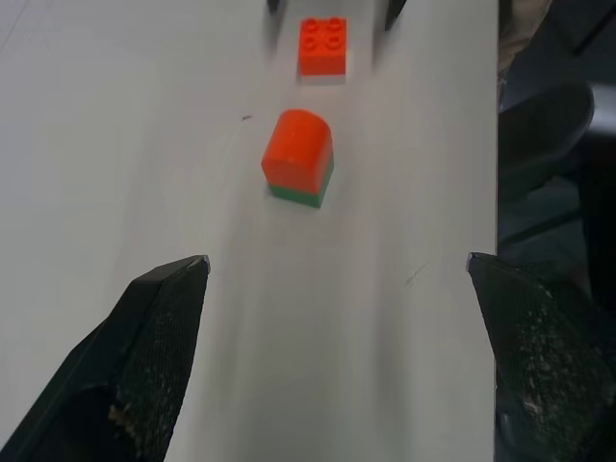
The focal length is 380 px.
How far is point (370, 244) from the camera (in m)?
0.24
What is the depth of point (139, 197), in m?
0.26
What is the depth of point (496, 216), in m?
0.24
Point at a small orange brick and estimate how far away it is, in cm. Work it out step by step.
Location: (321, 36)
Edges: (299, 46), (346, 46)
Apparent span = 346 - 299 = 47 px
Real span: about 3.2 cm
Depth = focal length * real span / apparent span = 380 * 3.2 / 47 = 25.9 cm
